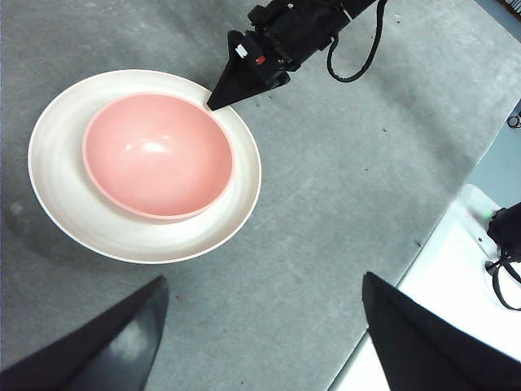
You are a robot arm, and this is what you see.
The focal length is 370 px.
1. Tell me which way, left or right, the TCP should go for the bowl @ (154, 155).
left
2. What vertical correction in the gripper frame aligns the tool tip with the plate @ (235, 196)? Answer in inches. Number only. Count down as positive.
2
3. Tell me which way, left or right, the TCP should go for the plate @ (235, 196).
left
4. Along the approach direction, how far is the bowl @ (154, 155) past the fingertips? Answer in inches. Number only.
10
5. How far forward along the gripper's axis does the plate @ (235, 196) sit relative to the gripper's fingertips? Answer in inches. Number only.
9
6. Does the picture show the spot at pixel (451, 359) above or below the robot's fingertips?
below
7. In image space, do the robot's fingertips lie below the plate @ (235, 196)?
yes
